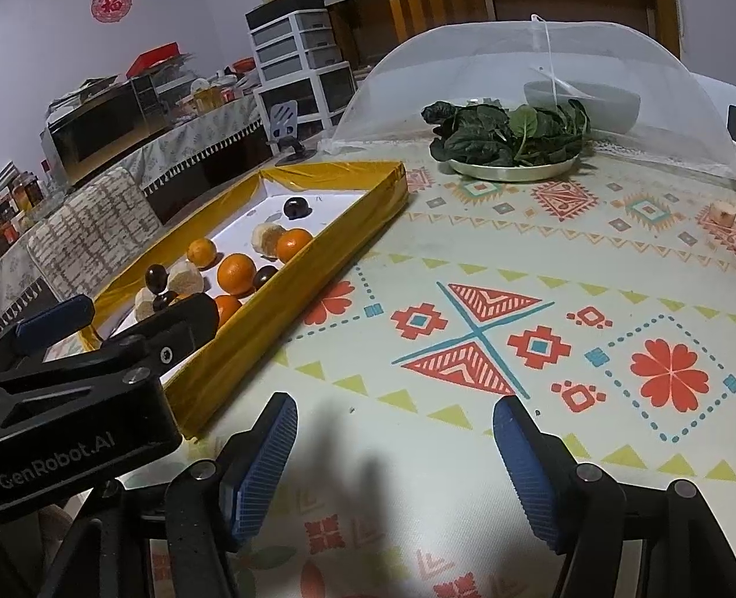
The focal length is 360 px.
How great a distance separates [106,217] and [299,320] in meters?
0.95

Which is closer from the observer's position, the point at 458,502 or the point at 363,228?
the point at 458,502

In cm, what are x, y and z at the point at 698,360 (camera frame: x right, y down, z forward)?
(19.6, 3.6, 14.3)

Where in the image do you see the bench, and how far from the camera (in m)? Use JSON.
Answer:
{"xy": [574, 283], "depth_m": 0.220}

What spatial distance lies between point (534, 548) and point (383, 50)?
6.288 ft

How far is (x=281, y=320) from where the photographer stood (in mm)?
243

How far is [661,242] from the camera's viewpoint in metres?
0.23

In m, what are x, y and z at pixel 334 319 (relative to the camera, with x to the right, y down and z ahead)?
(-0.024, 0.015, 0.251)

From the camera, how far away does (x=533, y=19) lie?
469 millimetres

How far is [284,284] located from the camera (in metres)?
0.24

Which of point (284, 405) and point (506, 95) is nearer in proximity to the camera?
point (284, 405)

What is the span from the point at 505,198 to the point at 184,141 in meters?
1.42

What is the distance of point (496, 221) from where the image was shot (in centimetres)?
30.1

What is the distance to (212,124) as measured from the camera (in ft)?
4.46

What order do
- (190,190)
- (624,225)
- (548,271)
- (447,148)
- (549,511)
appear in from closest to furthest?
1. (549,511)
2. (548,271)
3. (624,225)
4. (447,148)
5. (190,190)

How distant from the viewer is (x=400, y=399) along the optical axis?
0.616 feet

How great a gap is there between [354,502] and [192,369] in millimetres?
115

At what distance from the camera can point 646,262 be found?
21.5cm
